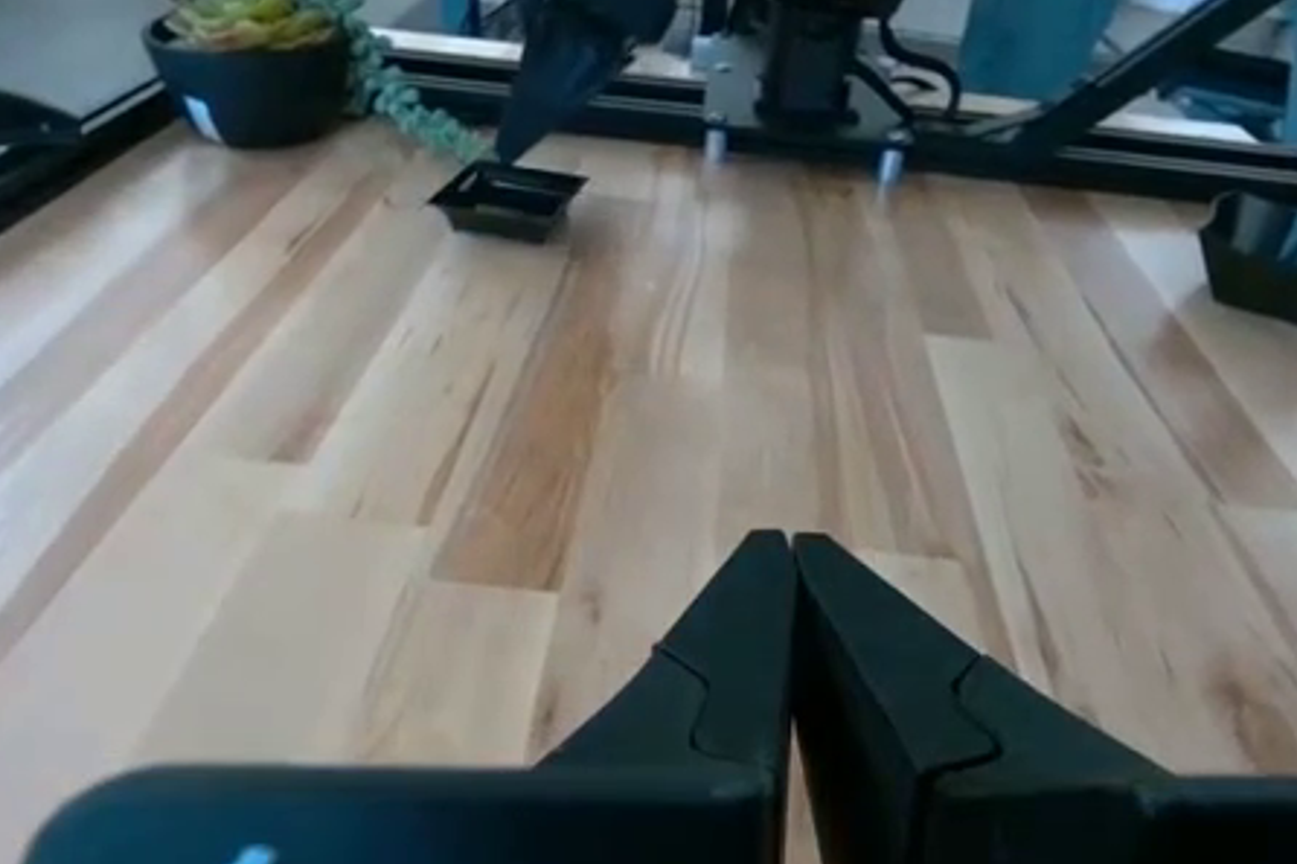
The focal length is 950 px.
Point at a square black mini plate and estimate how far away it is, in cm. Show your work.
Location: (498, 199)
Opposite edges: (439, 189), (565, 211)
Span in pixels = √((565 − 439)² + (211 − 189)²) = 128 px
Real span ≈ 6.2 cm
Depth = focal length × real span / span in pixels = 950 × 6.2 / 128 = 46.0 cm
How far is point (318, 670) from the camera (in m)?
0.244
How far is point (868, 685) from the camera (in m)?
0.073
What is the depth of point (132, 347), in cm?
35.2
